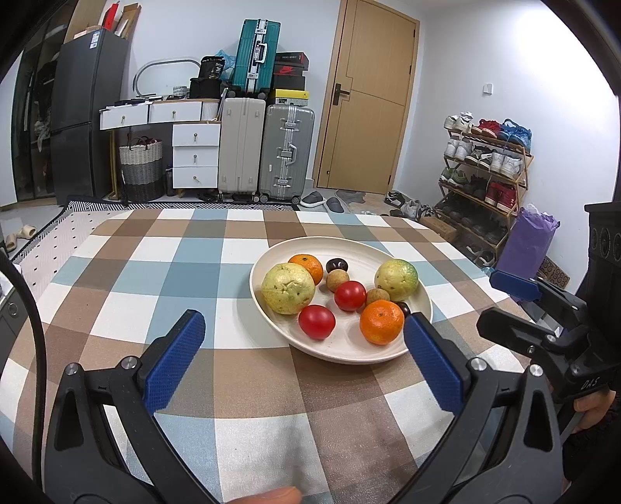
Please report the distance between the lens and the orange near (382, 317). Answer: 218 millimetres
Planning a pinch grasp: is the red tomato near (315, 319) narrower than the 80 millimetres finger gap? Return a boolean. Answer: true
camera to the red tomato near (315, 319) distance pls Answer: 217 millimetres
